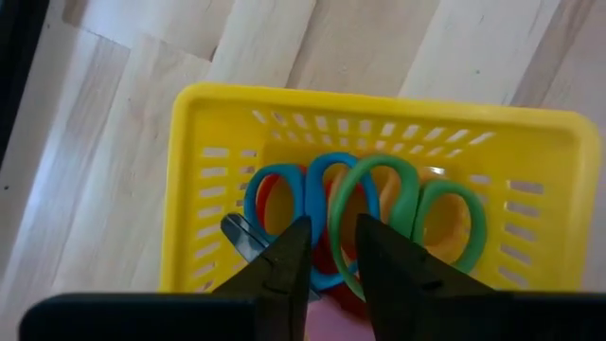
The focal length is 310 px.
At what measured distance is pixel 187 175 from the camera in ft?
0.31

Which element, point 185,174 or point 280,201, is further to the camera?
point 280,201

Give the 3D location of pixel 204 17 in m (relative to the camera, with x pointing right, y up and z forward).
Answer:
(-0.050, 0.077, 0.149)

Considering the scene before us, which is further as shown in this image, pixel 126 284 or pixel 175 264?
pixel 126 284

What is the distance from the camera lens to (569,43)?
124mm

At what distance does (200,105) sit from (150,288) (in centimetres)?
12.0

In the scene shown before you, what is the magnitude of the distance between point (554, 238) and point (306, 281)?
0.07 meters

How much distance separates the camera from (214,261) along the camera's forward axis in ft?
0.41

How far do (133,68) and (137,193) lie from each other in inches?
2.56

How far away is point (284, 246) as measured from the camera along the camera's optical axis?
0.08 m

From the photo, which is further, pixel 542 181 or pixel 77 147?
pixel 77 147

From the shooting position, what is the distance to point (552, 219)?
3.32 inches

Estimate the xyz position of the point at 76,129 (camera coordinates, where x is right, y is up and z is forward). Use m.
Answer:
(-0.124, 0.024, 0.164)

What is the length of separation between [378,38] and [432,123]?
69 mm

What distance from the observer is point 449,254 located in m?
0.12

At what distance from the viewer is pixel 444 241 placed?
0.425ft

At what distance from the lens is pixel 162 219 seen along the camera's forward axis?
159 millimetres
